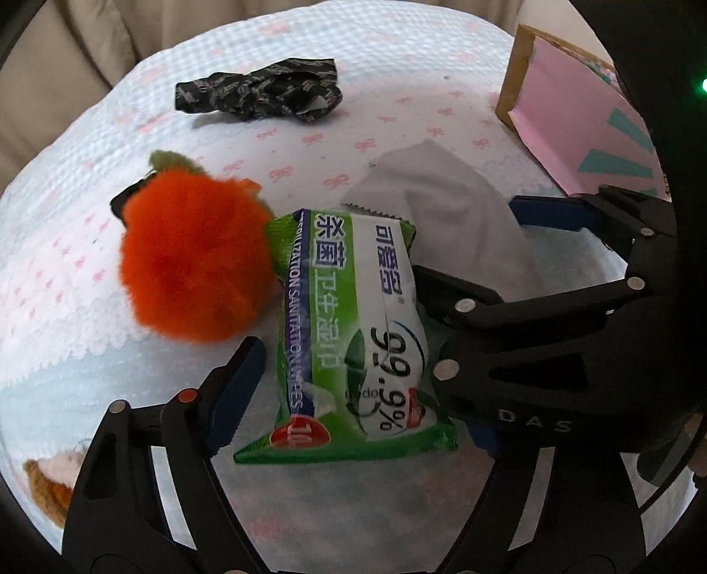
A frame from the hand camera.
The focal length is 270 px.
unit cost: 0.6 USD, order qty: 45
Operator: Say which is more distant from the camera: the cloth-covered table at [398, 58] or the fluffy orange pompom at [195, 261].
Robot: cloth-covered table
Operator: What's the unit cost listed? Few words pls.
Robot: 0.6 USD
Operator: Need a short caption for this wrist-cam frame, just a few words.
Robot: Gripper over items on a patterned cloth
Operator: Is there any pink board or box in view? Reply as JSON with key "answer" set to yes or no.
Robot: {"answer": "yes"}
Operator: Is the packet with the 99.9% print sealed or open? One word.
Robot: Sealed
